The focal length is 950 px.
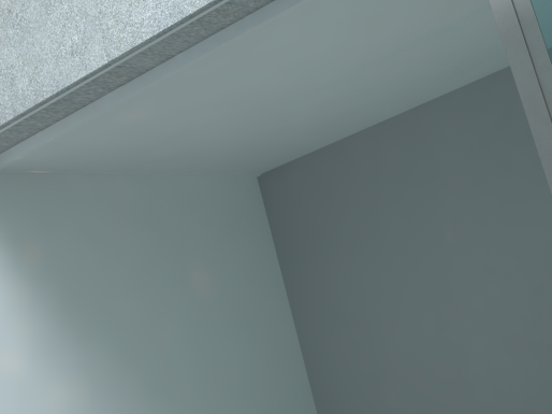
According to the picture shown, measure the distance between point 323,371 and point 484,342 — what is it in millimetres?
996

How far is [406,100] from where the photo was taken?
4688 millimetres

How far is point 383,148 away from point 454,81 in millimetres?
604

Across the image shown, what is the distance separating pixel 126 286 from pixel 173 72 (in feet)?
4.62

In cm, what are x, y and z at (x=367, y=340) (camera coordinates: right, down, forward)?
(49, 70, 507)

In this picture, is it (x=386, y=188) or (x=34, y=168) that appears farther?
(x=386, y=188)

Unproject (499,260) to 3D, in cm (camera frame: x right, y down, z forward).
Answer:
(109, 26, 459)

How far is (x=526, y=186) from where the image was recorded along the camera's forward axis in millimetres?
4494

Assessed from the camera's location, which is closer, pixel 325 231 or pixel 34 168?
pixel 34 168

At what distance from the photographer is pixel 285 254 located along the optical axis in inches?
213

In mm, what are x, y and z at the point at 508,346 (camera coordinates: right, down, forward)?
(1121, 672, 4575)

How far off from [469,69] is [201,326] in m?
1.82

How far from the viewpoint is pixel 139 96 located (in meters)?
3.63

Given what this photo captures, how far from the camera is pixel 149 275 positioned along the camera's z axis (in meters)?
4.64

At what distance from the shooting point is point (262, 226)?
5.42m

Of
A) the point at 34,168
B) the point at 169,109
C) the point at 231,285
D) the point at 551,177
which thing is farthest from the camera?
the point at 231,285

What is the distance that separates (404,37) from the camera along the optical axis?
371cm

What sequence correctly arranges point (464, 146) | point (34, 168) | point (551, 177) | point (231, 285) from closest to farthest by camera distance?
point (551, 177)
point (34, 168)
point (464, 146)
point (231, 285)

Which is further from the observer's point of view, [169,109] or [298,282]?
[298,282]

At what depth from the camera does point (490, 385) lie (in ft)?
15.2

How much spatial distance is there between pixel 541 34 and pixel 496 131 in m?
2.24

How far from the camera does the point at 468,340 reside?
4704 mm

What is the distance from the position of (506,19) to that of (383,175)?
2.58 m
